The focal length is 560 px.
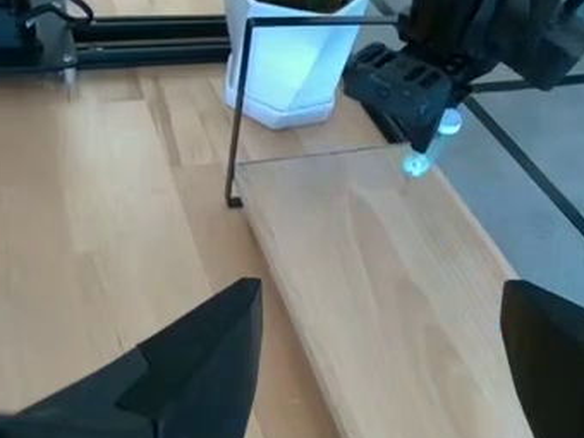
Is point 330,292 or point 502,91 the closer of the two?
point 330,292

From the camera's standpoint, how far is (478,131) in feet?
7.050

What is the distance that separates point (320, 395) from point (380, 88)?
22.3cm

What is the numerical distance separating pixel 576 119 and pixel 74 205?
2.388m

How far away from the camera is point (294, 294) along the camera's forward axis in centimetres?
40.6

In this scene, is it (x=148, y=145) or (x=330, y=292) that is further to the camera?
(x=148, y=145)

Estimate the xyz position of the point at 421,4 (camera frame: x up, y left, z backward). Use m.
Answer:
(0.133, -0.081, -0.339)

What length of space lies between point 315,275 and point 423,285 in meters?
0.086

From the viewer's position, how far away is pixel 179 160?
1.787ft

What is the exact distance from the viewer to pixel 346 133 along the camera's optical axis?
0.617m

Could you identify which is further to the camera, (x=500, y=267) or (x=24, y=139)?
(x=24, y=139)

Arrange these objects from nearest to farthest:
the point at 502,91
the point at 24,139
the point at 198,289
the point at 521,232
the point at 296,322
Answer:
1. the point at 296,322
2. the point at 198,289
3. the point at 24,139
4. the point at 521,232
5. the point at 502,91

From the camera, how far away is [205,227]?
1.617 ft

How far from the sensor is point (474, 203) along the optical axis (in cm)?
185.4

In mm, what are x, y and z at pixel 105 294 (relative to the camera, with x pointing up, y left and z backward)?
(-57, 140, -432)

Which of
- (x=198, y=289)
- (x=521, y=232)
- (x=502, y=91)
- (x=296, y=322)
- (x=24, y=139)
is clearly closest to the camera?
(x=296, y=322)

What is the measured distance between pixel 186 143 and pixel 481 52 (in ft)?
1.040

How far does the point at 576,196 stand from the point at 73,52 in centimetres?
189.7

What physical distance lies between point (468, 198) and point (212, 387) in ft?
6.197

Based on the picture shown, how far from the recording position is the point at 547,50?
320mm

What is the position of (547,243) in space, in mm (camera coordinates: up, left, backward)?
(-79, -847, -1789)

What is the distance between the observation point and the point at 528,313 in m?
0.091

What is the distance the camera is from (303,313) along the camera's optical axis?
1.299 ft
